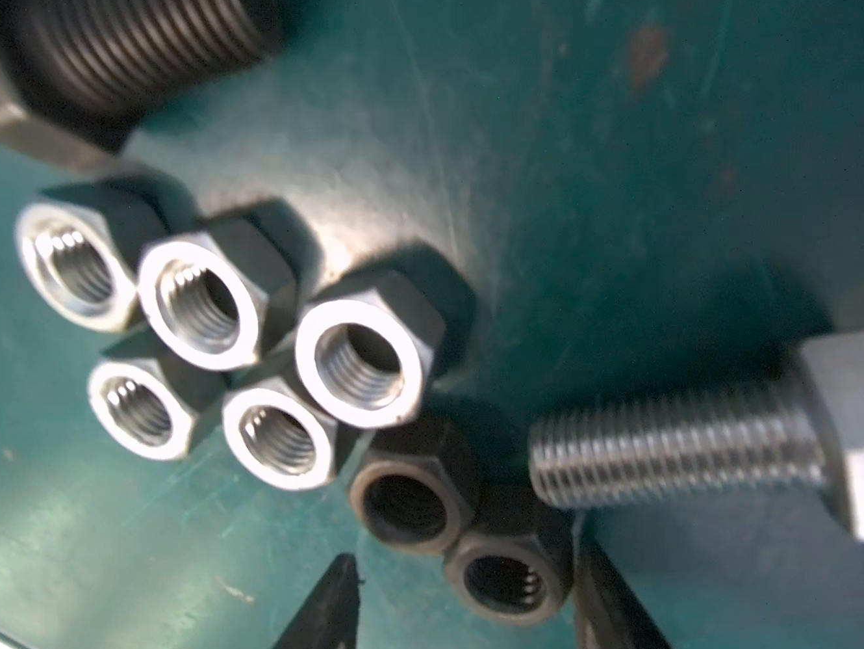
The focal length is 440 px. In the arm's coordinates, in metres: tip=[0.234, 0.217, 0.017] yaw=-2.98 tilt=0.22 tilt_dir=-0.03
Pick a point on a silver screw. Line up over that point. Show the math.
Silver screw: pixel (689, 449)
Where the gripper would land: (467, 597)
Error right in the image ~ 0.033 m
Error up in the image ~ 0.047 m
Image right, in the arm's axes = (cos(yaw), sin(yaw)) = (cos(-2.98), sin(-2.98)) = (-0.987, -0.161)
Image up, in the arm's axes = (-sin(yaw), cos(yaw)) = (0.161, -0.987)
Move = error right * image right + error up * image up = 0.033 * (-0.987, -0.161) + 0.047 * (0.161, -0.987) = (-0.025, -0.052) m
New position = tip + move = (0.234, 0.217) + (-0.025, -0.052) = (0.209, 0.165) m
Distance to move = sqrt((-0.025)**2 + (-0.052)**2) = 0.058 m
Already lined up (within 0.02 m)? 0.058 >= 0.02, so no
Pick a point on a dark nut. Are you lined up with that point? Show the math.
Dark nut: pixel (508, 581)
Where the gripper would land: (467, 597)
Error right in the image ~ 0.008 m
Error up in the image ~ 0.008 m
Image right, in the arm's axes = (cos(yaw), sin(yaw)) = (cos(-2.98), sin(-2.98)) = (-0.987, -0.161)
Image up, in the arm's axes = (-sin(yaw), cos(yaw)) = (0.161, -0.987)
Move = error right * image right + error up * image up = 0.008 * (-0.987, -0.161) + 0.008 * (0.161, -0.987) = (-0.007, -0.009) m
New position = tip + move = (0.234, 0.217) + (-0.007, -0.009) = (0.227, 0.208) m
Distance to move = sqrt((-0.007)**2 + (-0.009)**2) = 0.011 m
Lined up (within 0.02 m)? 0.011 < 0.02, so yes
